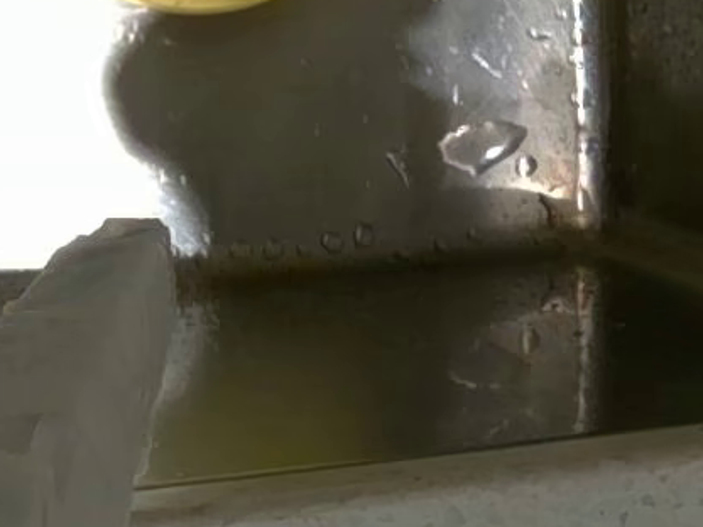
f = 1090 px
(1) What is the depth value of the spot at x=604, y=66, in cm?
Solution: Somewhere near 40.8cm.
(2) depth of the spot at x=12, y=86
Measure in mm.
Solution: Its depth is about 387mm.
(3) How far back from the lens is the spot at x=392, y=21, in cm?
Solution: It's about 40.1cm away.
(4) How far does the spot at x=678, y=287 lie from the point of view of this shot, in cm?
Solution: The spot at x=678, y=287 sits about 32.8cm away.
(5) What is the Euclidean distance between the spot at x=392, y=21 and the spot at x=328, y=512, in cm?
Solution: Just about 24.9cm.
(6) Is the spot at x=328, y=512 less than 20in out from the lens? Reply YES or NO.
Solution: YES
